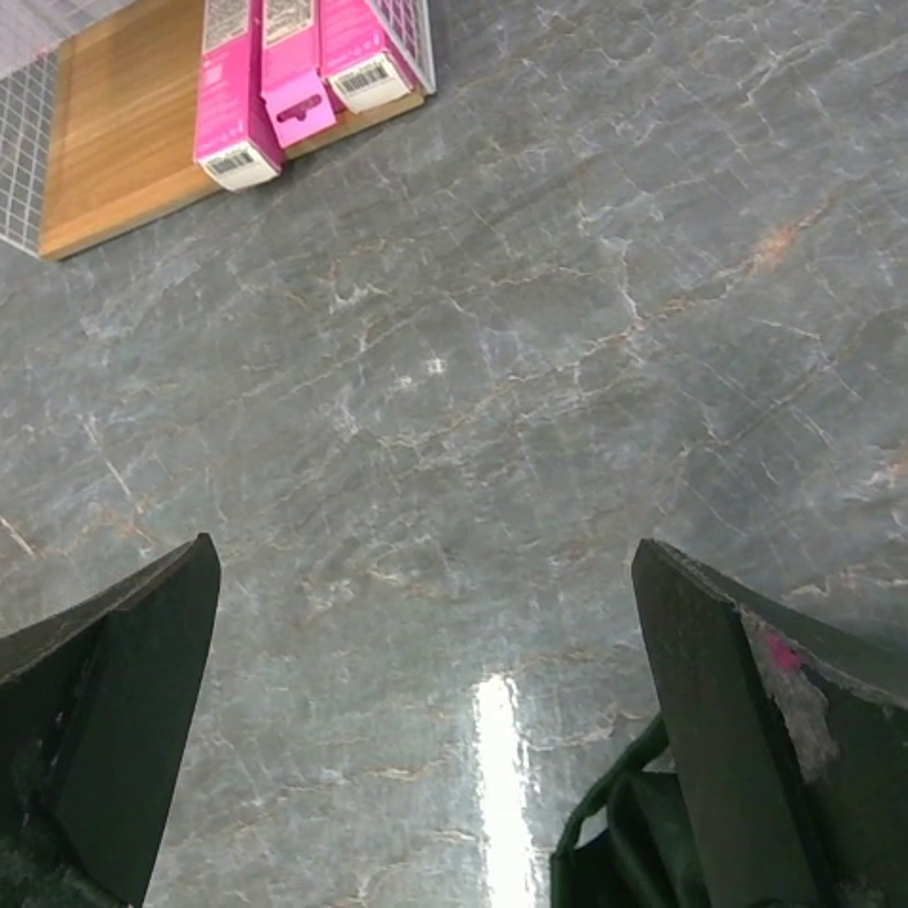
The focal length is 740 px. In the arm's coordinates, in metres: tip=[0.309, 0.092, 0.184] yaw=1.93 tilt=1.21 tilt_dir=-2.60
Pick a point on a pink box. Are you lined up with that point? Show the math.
Pink box: pixel (368, 74)
Where the gripper would land, going straight down: (612, 623)
Gap right in the picture ~ -0.092 m
Gap up in the picture ~ 0.275 m
Picture right, in the arm's axes = (cos(yaw), sin(yaw)) = (cos(1.93), sin(1.93)) = (-0.352, 0.936)
Picture up, in the arm's axes = (-sin(yaw), cos(yaw)) = (-0.936, -0.352)
Move = gap right * picture right + gap up * picture up = -0.092 * (-0.352, 0.936) + 0.275 * (-0.936, -0.352) = (-0.225, -0.183) m
New position = tip + move = (0.309, 0.092) + (-0.225, -0.183) = (0.084, -0.091) m
Length of the move = sqrt((-0.225)**2 + (-0.183)**2) = 0.290 m
Lined up (within 0.02 m)? 0.290 >= 0.02, so no
